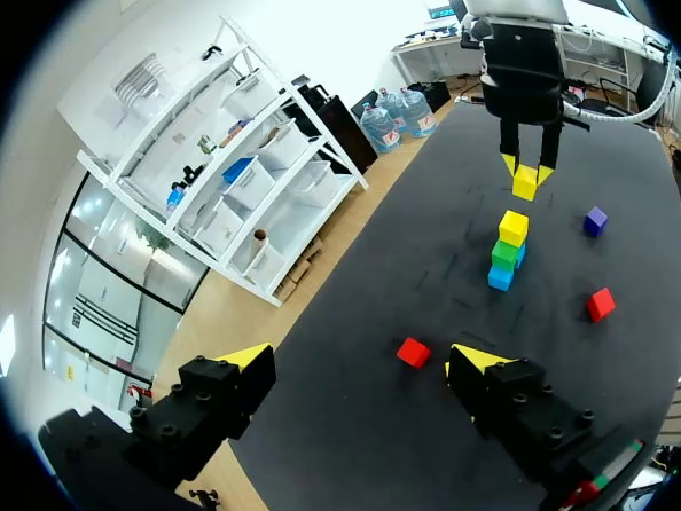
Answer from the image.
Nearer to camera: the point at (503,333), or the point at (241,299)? the point at (503,333)
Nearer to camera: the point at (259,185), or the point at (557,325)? the point at (557,325)
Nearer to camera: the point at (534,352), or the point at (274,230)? the point at (534,352)
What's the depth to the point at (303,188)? 163 cm
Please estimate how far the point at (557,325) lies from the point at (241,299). 209 cm
